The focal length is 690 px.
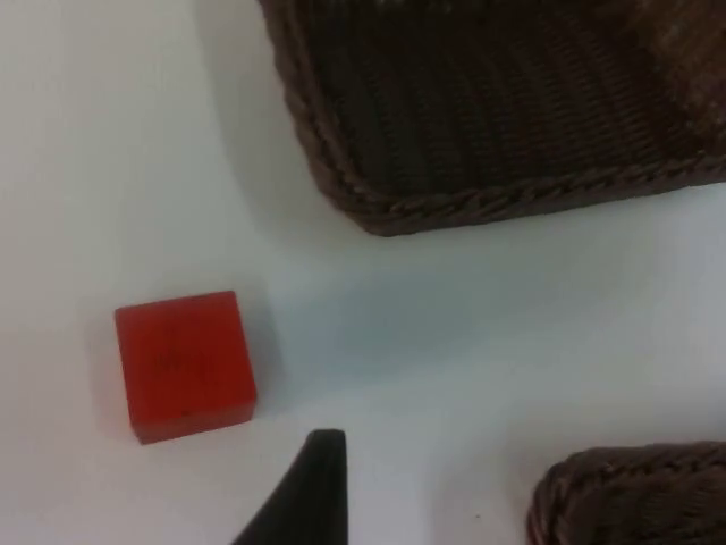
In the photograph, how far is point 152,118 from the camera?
378 mm

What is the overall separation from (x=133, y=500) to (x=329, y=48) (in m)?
0.26

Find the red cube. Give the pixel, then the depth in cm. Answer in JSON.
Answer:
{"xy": [184, 365], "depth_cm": 27.9}

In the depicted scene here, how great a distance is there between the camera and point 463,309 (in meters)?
0.37

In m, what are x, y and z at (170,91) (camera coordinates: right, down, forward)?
(-0.108, -0.107, 0.387)

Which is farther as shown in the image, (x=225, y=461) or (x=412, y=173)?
(x=412, y=173)

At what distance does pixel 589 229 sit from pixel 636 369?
0.278 feet

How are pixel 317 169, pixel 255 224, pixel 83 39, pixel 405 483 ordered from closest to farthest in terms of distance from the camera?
pixel 317 169, pixel 405 483, pixel 255 224, pixel 83 39

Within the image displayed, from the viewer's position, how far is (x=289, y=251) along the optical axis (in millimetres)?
363

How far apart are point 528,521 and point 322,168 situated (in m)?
0.17

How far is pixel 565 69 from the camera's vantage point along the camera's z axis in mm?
432

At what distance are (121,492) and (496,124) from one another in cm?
27.5

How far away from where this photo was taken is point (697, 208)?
0.43m

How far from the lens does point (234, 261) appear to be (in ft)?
1.16

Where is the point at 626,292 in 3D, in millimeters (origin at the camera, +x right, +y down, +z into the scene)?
(146, 4, 394)

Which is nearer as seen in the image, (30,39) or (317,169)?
(317,169)

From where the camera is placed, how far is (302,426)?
1.077 feet

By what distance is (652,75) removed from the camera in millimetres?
445
